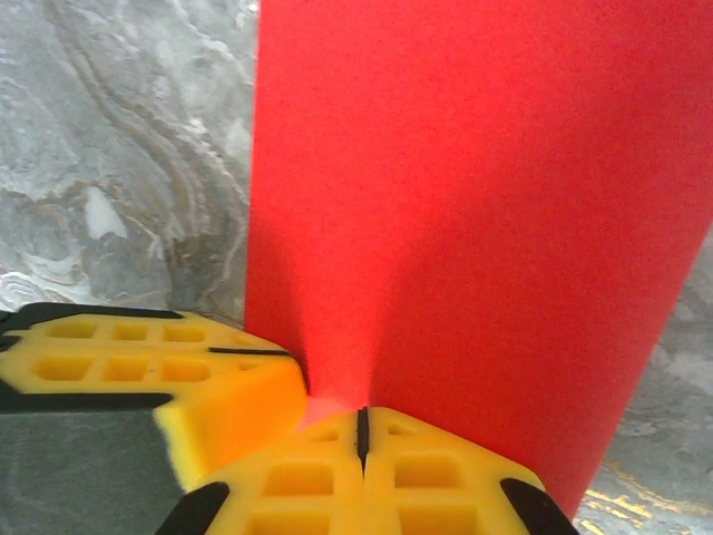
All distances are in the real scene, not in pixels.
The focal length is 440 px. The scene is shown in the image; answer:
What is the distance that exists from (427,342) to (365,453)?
0.094ft

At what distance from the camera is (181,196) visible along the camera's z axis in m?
0.12

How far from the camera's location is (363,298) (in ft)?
0.32

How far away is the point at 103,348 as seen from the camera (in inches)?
3.83

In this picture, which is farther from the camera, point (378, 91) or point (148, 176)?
point (148, 176)

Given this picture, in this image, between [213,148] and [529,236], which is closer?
[529,236]

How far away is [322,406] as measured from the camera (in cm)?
11.4

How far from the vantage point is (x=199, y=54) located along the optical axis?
0.10m

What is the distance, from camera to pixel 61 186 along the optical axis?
0.15 metres

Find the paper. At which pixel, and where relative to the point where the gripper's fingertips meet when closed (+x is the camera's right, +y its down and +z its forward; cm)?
[468,201], offset (2.0, -4.8, -1.2)

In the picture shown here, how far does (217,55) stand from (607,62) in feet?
0.27

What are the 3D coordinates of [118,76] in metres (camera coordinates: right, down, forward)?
(-0.067, -0.054, 0.121)

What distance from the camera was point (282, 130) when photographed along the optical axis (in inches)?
3.89

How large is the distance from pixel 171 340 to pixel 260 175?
0.05m

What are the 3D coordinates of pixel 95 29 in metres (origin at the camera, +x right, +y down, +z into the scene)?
(-0.073, -0.067, 0.120)

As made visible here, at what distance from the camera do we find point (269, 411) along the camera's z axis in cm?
10.1

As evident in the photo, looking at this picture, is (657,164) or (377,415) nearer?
(657,164)

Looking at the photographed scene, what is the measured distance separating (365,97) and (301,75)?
17 millimetres
